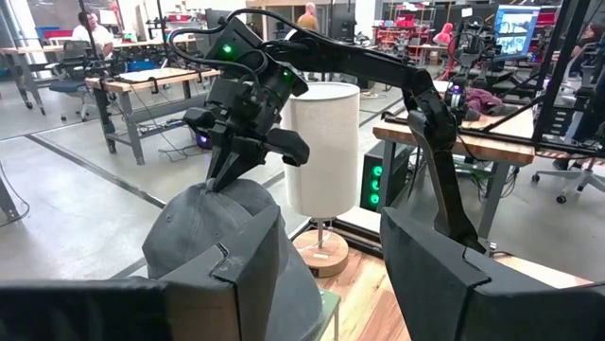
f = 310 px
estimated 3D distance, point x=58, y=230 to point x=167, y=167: 1.15 m.
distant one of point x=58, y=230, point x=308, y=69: Point x=58, y=230.
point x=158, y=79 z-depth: 3.04 m.
